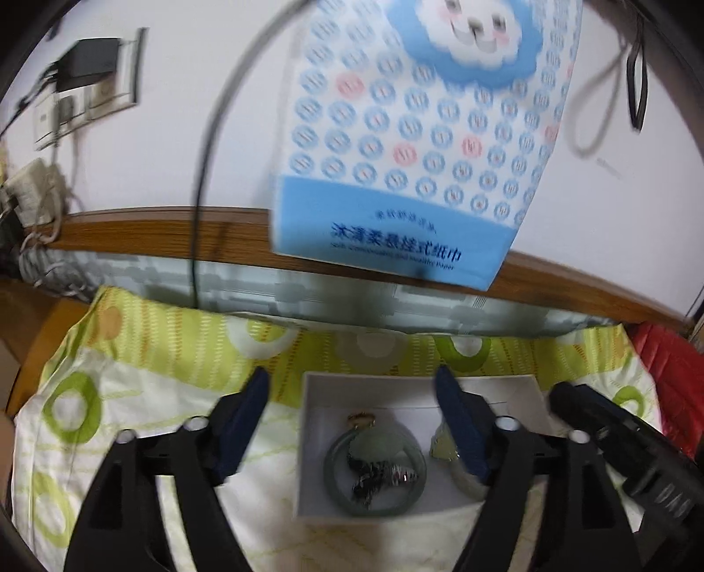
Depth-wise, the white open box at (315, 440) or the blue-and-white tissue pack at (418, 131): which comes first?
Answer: The blue-and-white tissue pack.
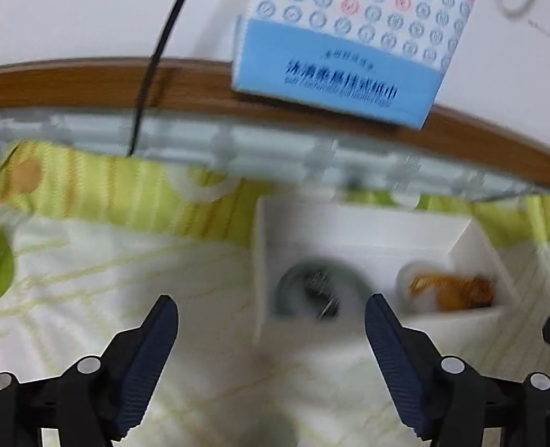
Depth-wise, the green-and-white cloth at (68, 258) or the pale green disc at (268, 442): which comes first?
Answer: The pale green disc.
